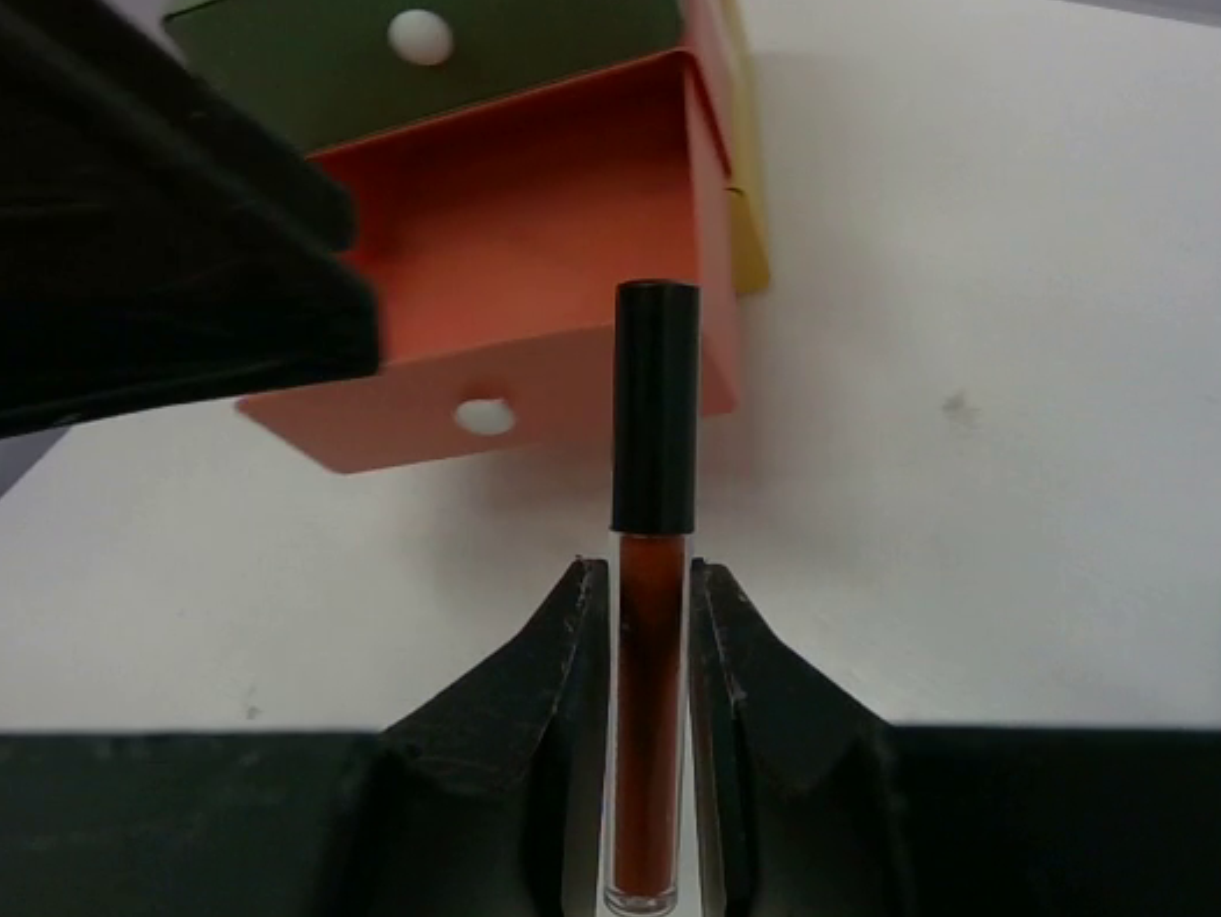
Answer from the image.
Taking the orange drawer near <509, 214> as the reference, is the black cap near <653, 458> farther or closer from the camera's point of view?

closer

Looking at the picture, is the black cap near <653, 458> down or up from the orange drawer near <509, 214>? Just say which.

down

Is the gripper opening of 27 mm wide enough to fit around the black cap near <653, 458>?

yes

